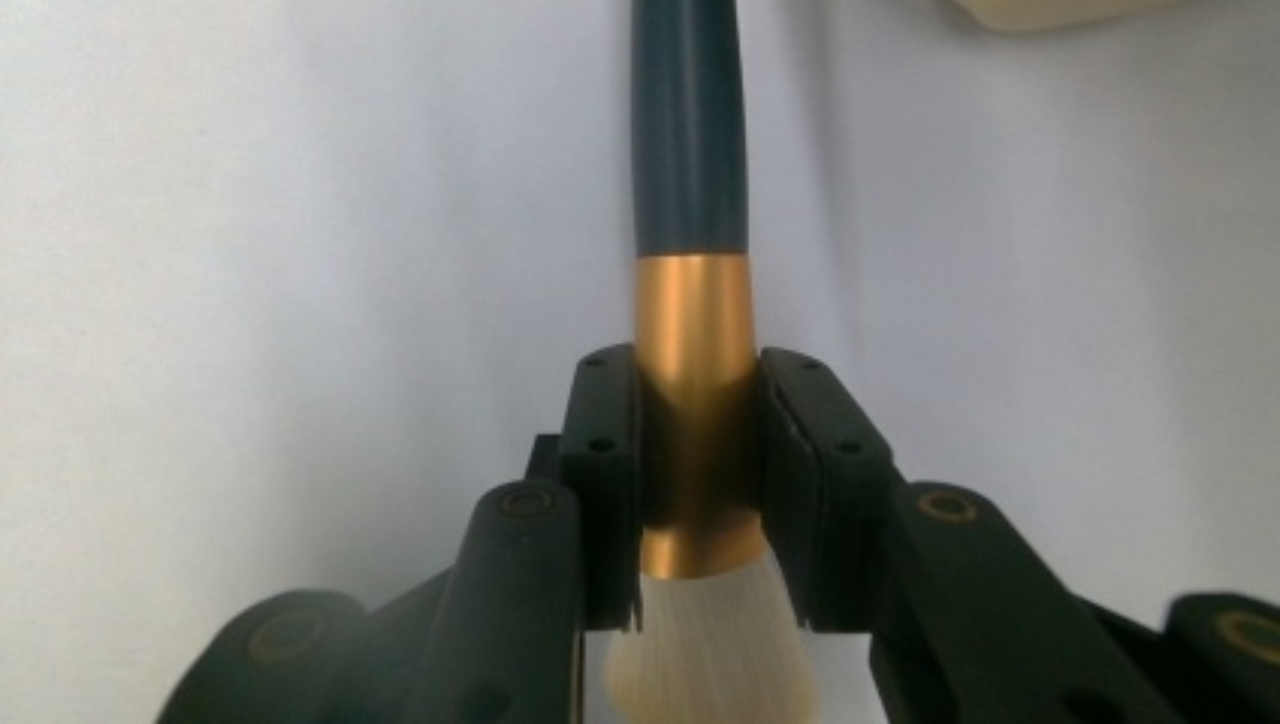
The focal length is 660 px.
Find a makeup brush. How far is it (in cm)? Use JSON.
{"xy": [707, 668], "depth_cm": 7.5}
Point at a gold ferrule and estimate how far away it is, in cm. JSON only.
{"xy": [695, 339], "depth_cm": 8.3}
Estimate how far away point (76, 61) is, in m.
0.127
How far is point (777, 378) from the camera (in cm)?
8.6
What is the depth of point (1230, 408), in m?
0.122
